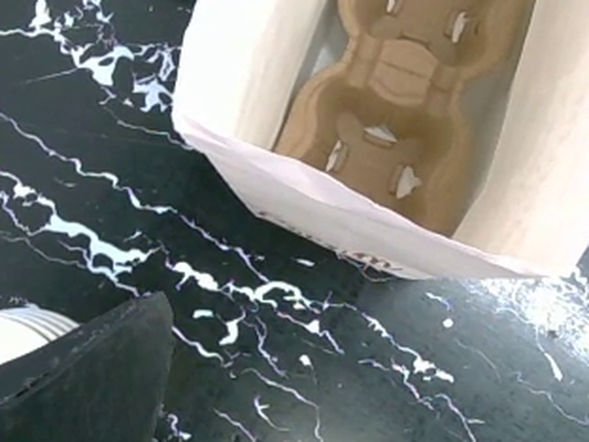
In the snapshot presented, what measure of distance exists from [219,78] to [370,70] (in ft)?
0.710

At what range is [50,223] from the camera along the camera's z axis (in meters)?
0.470

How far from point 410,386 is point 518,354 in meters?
0.070

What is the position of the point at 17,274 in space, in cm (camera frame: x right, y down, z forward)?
(-16.4, 3.3, 46.9)

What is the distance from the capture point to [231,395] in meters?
0.455

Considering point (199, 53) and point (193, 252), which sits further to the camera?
point (193, 252)

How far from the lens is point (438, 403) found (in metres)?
0.446

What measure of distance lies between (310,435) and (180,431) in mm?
78

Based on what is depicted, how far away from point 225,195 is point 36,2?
168 mm

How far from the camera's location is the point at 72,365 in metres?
0.107

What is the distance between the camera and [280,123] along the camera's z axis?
1.364ft

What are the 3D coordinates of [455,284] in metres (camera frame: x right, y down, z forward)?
(0.101, 0.040, 0.451)

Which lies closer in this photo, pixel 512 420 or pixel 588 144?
pixel 588 144

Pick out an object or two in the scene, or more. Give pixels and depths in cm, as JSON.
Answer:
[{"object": "cup tray", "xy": [397, 48], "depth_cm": 42.3}]

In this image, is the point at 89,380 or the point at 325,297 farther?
the point at 325,297

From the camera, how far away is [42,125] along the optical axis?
1.561 feet

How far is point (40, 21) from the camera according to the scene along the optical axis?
48.1cm

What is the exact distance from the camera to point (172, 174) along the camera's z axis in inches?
18.43
